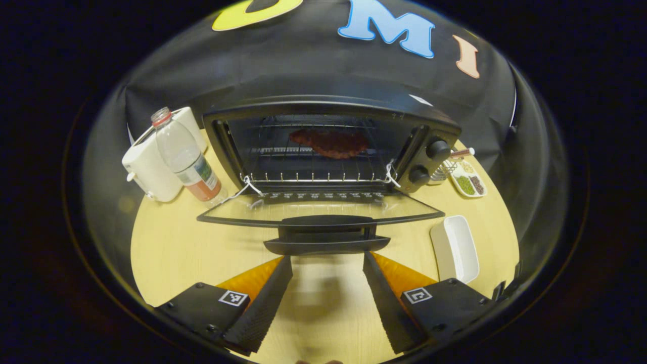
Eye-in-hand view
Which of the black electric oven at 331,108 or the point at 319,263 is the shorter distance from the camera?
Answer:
The black electric oven at 331,108
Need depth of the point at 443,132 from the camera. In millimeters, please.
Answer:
128 millimetres
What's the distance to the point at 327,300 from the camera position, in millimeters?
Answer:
165 millimetres
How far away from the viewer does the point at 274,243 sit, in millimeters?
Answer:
123 millimetres
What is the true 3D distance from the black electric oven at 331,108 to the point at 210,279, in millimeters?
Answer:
295 millimetres
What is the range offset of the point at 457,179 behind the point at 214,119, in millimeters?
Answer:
184 millimetres
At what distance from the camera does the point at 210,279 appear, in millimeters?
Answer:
159 millimetres
